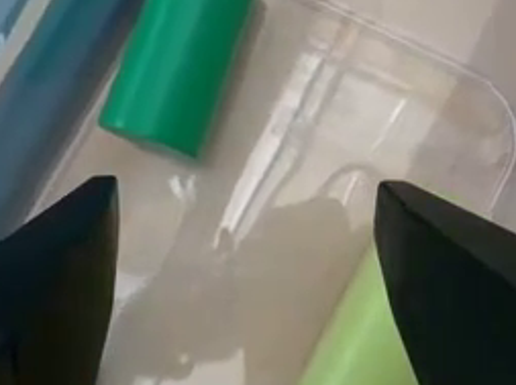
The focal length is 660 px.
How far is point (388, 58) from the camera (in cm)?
20.4
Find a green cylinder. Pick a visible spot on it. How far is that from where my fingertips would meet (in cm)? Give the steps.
Where the fingertips would meet: pixel (232, 211), depth ≈ 11.0 cm
Green cylinder: pixel (182, 41), depth ≈ 18.6 cm
Forward = object depth - fingertip depth = 18.6 - 11.0 = 7.6 cm
Right of the fingertips ≈ -0.7 cm
Down from the fingertips ≈ -3.4 cm
Distance = √(forward² + right² + down²) = √(7.6² + (-0.7)² + (-3.4)²) = 8.4 cm
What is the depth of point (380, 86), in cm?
20.3
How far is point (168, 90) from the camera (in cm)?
18.5
